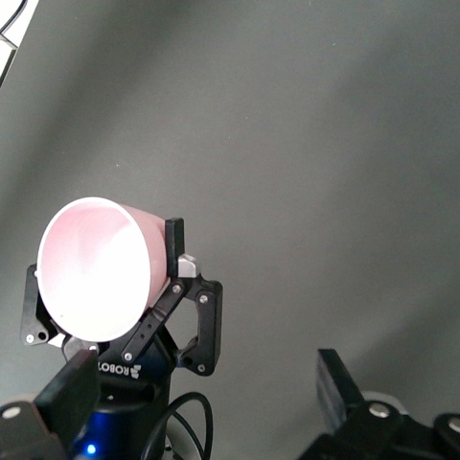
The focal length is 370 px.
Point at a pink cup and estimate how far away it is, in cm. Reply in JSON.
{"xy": [99, 269], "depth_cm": 26.1}
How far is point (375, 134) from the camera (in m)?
0.568
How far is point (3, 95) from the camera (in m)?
0.652
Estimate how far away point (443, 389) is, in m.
0.711
